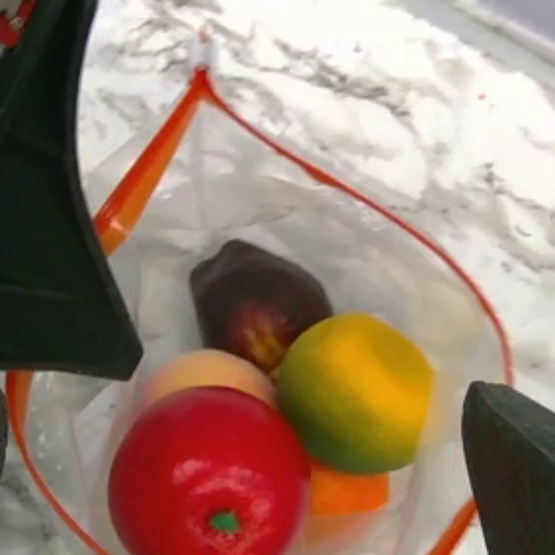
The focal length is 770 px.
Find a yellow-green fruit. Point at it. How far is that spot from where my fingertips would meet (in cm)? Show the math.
Where the fingertips would meet: pixel (234, 397), depth ≈ 14.9 cm
Yellow-green fruit: pixel (354, 378), depth ≈ 32.7 cm
Ahead = object depth - fingertip depth = 32.7 - 14.9 = 17.8 cm
Right of the fingertips ≈ 4.3 cm
Down from the fingertips ≈ 1.4 cm
Distance = √(ahead² + right² + down²) = √(17.8² + 4.3² + 1.4²) = 18.4 cm
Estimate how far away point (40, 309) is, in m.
0.211
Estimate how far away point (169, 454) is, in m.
0.280
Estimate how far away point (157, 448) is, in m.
0.283
